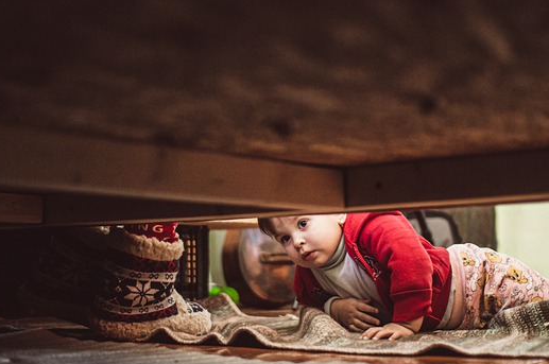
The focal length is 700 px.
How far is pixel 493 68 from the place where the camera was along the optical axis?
0.52 meters

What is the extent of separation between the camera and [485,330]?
4.49ft

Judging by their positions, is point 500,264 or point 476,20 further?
point 500,264

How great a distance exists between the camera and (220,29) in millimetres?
442

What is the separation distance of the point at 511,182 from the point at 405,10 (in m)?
0.47

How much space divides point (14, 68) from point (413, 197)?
559 mm

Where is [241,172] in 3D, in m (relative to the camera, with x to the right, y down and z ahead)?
(-0.04, -0.01, 0.89)

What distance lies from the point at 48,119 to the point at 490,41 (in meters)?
0.40

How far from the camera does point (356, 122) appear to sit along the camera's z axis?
2.26ft

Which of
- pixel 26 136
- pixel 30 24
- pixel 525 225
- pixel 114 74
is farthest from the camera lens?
pixel 525 225

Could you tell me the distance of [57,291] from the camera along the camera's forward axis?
5.41 ft

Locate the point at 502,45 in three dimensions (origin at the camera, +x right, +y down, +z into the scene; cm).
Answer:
(15, -9, 48)

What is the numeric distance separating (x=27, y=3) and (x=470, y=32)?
0.28 metres

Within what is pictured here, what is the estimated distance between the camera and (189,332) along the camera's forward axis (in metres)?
1.48

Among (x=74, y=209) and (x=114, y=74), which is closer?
(x=114, y=74)

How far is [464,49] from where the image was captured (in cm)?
49

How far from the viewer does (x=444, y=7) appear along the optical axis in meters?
0.42

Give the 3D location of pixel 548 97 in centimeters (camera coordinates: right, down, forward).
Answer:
(23, -7, 60)

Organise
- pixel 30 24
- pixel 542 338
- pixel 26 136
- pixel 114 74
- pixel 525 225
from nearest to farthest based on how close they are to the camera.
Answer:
1. pixel 30 24
2. pixel 114 74
3. pixel 26 136
4. pixel 542 338
5. pixel 525 225

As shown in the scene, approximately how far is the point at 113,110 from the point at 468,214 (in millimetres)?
3010

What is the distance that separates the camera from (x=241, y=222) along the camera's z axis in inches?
83.4

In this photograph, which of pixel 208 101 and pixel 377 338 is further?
pixel 377 338

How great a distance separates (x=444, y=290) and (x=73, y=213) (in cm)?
79
